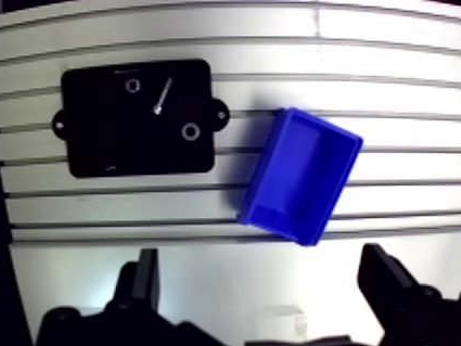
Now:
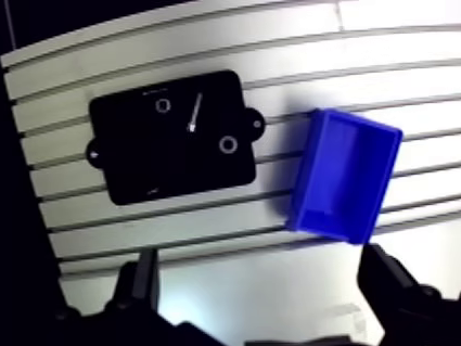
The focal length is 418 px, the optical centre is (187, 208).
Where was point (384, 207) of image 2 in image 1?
[337, 214]
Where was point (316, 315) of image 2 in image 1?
[257, 312]
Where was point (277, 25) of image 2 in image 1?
[255, 23]
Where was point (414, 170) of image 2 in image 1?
[372, 182]
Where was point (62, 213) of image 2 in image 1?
[21, 179]
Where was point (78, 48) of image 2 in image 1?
[60, 20]
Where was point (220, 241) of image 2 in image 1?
[171, 226]
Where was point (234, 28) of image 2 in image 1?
[213, 21]
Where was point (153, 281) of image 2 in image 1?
on the gripper
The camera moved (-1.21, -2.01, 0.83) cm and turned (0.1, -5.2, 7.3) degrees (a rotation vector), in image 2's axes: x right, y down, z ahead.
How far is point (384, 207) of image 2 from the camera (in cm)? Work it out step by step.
In image 1: (337, 214)
Lens distortion: too large to triangulate
Depth ≈ 54.8 cm
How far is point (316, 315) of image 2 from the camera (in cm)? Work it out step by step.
In image 1: (257, 312)
Lens distortion: too large to triangulate
Depth ≈ 59.9 cm
